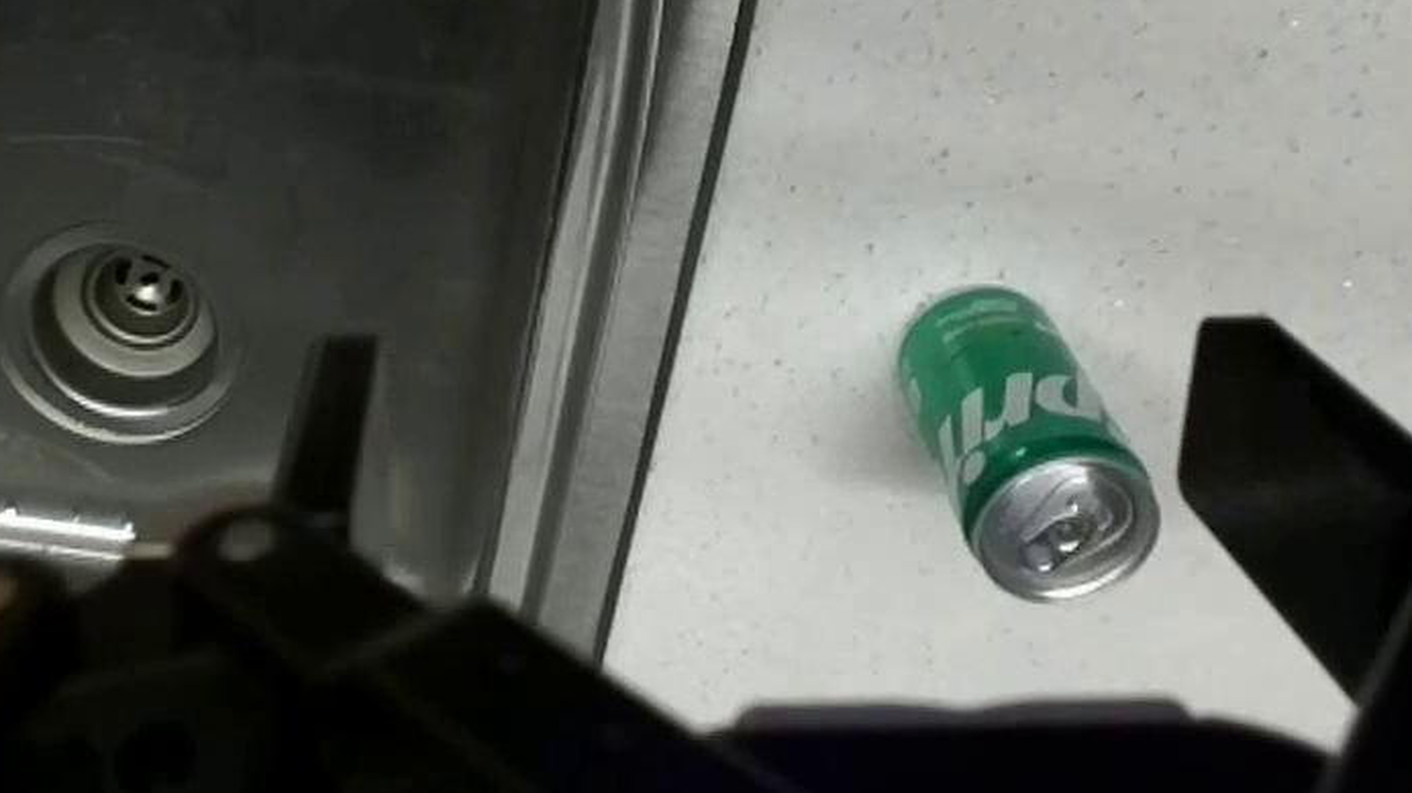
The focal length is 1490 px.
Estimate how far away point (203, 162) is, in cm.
65.0
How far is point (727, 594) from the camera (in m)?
0.586
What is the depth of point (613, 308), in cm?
52.6
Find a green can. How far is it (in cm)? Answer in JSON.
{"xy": [1051, 492], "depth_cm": 44.0}
